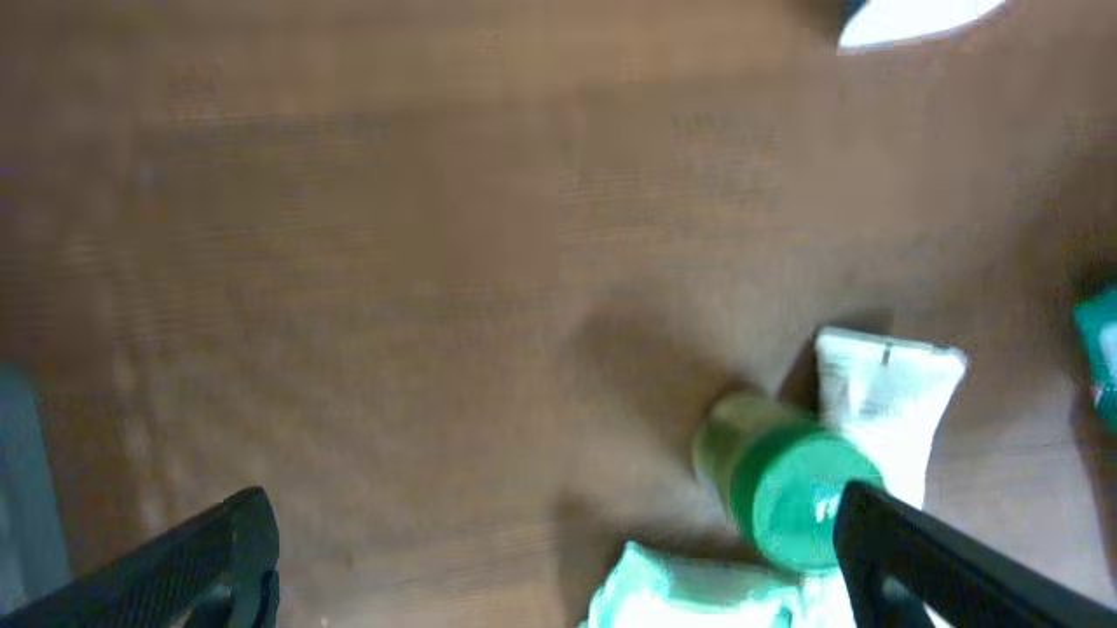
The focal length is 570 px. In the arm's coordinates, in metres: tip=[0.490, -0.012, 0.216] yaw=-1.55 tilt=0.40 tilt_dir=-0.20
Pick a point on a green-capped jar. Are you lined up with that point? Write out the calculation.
Green-capped jar: pixel (794, 489)
Spot straight below the gripper: (522, 349)
Error right in the image: about 0.120 m
Error up in the image: about -0.054 m
Image right, in the arm's axes = (cos(yaw), sin(yaw)) = (cos(-1.55), sin(-1.55)) = (0.021, -1.000)
Image up, in the arm's axes = (-sin(yaw), cos(yaw)) = (1.000, 0.021)
Move = error right * image right + error up * image up = 0.120 * (0.021, -1.000) + (-0.054) * (1.000, 0.021) = (-0.051, -0.121) m
Target = tip + move = (0.490, -0.012) + (-0.051, -0.121) = (0.439, -0.133) m
Length of the move = sqrt((-0.051)^2 + (-0.121)^2) = 0.131 m
Lined up (within 0.02 m)? 0.131 >= 0.02, so no
